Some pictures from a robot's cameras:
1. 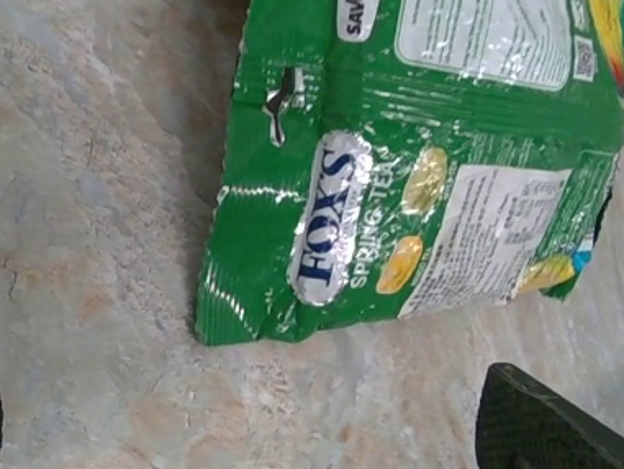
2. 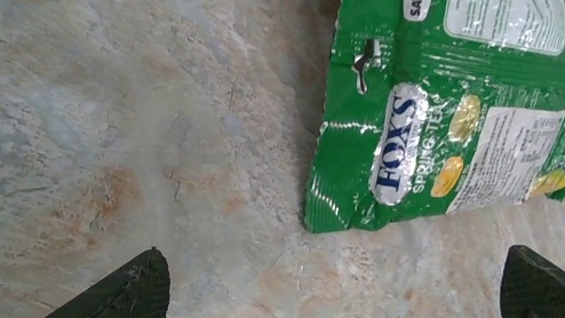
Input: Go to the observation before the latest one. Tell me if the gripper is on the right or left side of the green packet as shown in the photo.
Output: left
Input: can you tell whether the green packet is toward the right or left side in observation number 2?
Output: right
